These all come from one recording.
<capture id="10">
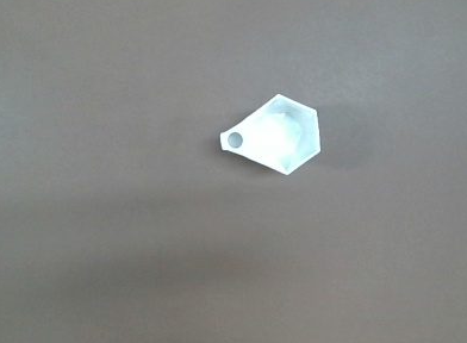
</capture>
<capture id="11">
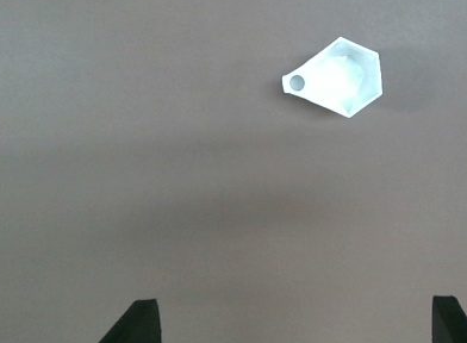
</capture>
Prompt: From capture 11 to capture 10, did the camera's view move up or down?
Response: up

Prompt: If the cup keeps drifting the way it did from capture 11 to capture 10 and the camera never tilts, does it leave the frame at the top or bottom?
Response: bottom

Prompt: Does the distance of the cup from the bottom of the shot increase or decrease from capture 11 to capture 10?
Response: decrease

